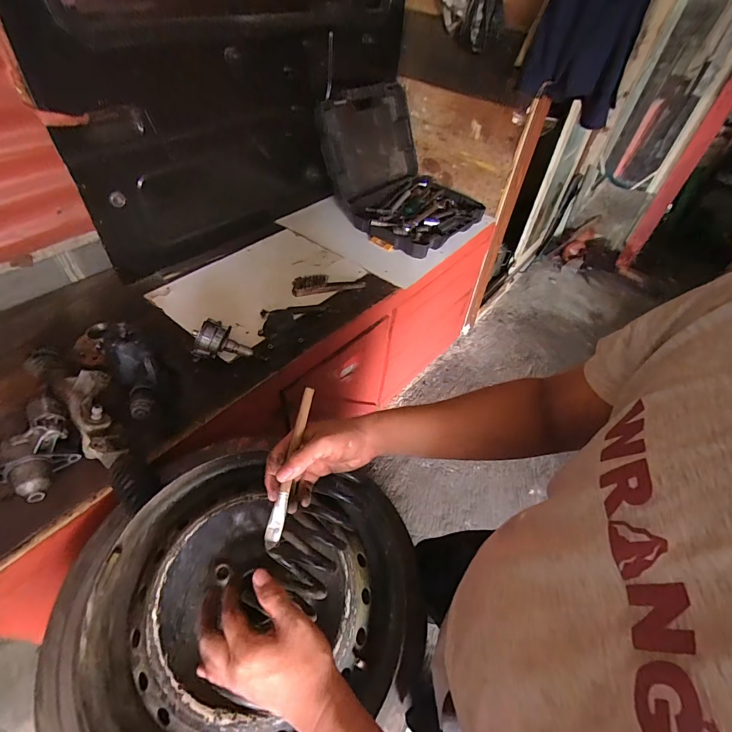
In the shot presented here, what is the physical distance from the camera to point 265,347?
0.909 meters

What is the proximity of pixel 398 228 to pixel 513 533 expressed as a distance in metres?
1.100

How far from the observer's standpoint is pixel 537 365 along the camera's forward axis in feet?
5.976

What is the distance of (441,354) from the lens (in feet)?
5.991

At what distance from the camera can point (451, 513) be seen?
137.3cm

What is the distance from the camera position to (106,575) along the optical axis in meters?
0.466

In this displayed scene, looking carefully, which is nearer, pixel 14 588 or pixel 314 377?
pixel 14 588

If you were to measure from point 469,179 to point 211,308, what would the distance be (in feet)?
3.386

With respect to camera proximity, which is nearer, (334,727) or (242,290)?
(334,727)

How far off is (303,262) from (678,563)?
44.10 inches

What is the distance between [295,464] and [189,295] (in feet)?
2.684

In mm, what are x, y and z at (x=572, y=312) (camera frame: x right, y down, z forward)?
(1142, -295, 2093)

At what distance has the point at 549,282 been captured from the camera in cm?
223.7

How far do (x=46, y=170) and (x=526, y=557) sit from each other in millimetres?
1099

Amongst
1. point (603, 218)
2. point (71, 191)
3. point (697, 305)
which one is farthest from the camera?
point (603, 218)

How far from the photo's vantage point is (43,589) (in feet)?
2.219

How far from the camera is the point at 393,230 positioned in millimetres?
1249

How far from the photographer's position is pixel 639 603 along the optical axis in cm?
20.2

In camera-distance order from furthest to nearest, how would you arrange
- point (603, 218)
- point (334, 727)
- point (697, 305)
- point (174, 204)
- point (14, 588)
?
point (603, 218)
point (174, 204)
point (14, 588)
point (334, 727)
point (697, 305)

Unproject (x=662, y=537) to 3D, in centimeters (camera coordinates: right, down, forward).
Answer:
(15.4, 8.9, 19.6)

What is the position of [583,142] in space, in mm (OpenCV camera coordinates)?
(1139, -1172, 1984)

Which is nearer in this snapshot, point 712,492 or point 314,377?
point 712,492

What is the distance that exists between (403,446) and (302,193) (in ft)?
4.184
